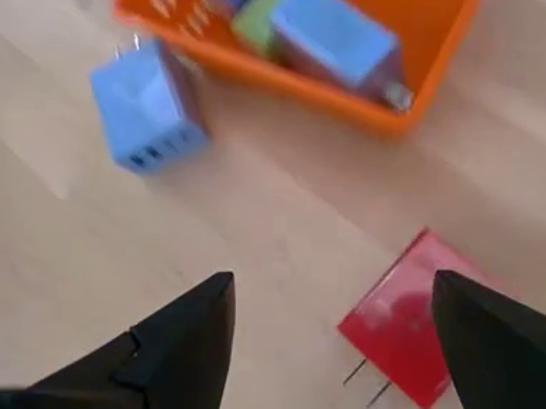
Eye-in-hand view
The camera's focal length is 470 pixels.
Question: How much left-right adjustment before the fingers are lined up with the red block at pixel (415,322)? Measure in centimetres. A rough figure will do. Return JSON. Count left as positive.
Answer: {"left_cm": -4}

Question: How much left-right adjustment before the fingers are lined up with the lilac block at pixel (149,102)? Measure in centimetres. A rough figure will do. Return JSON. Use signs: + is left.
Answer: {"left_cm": 8}

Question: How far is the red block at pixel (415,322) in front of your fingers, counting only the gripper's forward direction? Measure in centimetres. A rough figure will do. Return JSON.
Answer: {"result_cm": 6}

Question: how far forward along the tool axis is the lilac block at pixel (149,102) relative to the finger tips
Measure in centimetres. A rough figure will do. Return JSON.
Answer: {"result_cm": 14}

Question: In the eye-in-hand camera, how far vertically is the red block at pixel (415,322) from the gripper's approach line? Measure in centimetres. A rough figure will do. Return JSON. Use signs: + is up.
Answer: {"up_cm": -5}

